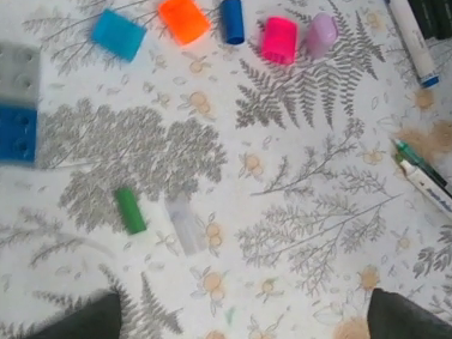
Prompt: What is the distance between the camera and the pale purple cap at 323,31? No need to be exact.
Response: approx. 38 centimeters

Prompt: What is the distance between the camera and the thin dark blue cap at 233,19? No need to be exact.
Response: approx. 38 centimeters

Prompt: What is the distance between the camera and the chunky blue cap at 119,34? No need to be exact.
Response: approx. 35 centimeters

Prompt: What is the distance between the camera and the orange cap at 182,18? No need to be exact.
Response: approx. 37 centimeters

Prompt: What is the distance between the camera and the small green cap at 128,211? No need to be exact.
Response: approx. 34 centimeters

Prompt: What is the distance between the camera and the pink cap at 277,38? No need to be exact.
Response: approx. 39 centimeters

